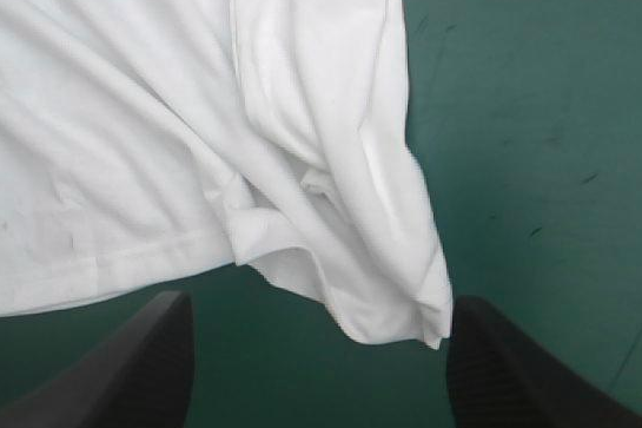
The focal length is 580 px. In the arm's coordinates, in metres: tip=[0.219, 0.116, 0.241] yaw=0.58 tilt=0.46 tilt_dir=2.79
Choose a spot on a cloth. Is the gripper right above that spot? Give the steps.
Cloth: pixel (172, 103)
Where the gripper would land: (406, 258)
Offset right in the picture ≈ -0.121 m
Offset up in the picture ≈ 0.072 m
Picture right, in the arm's axes = (cos(yaw), sin(yaw)) = (cos(0.58), sin(0.58)) = (0.836, 0.548)
Picture up, in the arm's axes = (-sin(yaw), cos(yaw)) = (-0.548, 0.836)
Move = offset right * picture right + offset up * picture up = -0.121 * (0.836, 0.548) + 0.072 * (-0.548, 0.836) = (-0.141, -0.006) m
Goal = tip + move = (0.219, 0.116) + (-0.141, -0.006) = (0.078, 0.110) m
Length of the move = sqrt((-0.141)^2 + (-0.006)^2) = 0.141 m
Lined up (within 0.02 m)? 0.141 >= 0.02, so no
